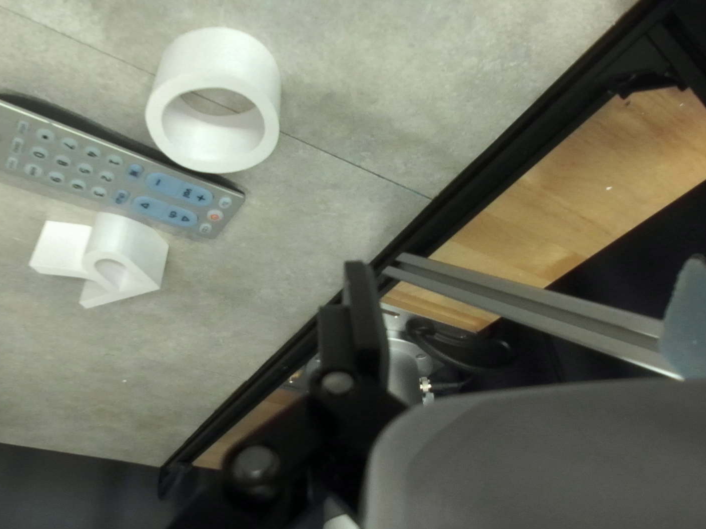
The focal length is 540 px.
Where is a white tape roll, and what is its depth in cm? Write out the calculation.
Pixel: (216, 58)
Edge pixels: (210, 172), (216, 27)
Span in the image = √((216 - 210)² + (172 - 27)²) = 145 px
Actual span ≈ 7.2 cm
Depth = focal length × actual span / span in the image = 540 × 7.2 / 145 = 26.8 cm
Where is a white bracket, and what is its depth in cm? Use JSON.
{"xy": [110, 253], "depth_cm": 34.5}
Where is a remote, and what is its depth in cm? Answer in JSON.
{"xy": [30, 139], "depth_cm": 28.9}
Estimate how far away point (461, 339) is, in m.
0.496
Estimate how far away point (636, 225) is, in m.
0.397
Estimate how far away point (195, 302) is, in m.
0.461
